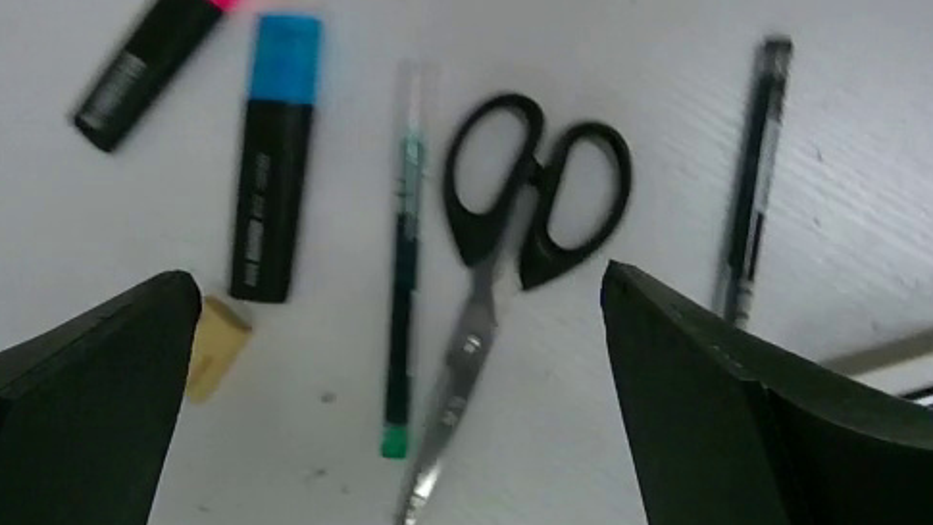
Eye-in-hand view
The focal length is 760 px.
Q: Would the eraser survive a crop that discards everything to the right of the gripper?
A: yes
Q: Swiping the eraser away from the gripper: right or left, from the camera's view?
A: left
